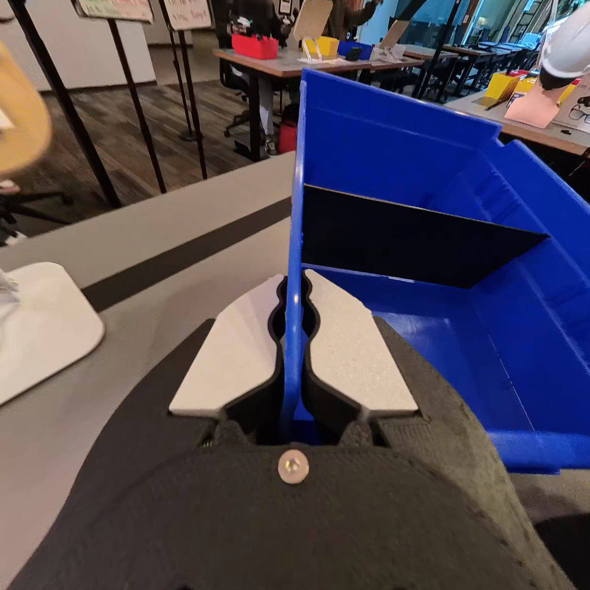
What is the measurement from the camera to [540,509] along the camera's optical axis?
0.199m

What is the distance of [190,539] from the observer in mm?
40

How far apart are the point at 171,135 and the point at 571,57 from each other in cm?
295.1

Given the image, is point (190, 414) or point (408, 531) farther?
point (190, 414)

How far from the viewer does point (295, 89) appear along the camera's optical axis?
1896 mm

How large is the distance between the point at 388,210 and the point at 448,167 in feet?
0.548

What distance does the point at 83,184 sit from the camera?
1.833 meters

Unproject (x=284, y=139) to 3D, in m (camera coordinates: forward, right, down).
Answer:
(2.386, -0.099, -1.501)

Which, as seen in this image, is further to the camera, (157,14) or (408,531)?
(157,14)

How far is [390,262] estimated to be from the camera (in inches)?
8.51

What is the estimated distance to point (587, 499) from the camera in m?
0.206

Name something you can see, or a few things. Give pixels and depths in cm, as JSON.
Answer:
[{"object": "black divider", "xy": [399, 242], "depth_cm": 19.8}, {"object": "blue bin", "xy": [478, 335], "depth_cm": 21.5}]

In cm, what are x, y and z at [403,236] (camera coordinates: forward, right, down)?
(19.2, 8.4, -4.5)

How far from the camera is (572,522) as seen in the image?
0.634ft

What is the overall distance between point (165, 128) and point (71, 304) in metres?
3.207

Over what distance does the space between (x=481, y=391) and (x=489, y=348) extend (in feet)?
0.140

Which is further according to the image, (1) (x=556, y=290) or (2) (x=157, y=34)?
(2) (x=157, y=34)

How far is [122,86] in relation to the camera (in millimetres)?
3409
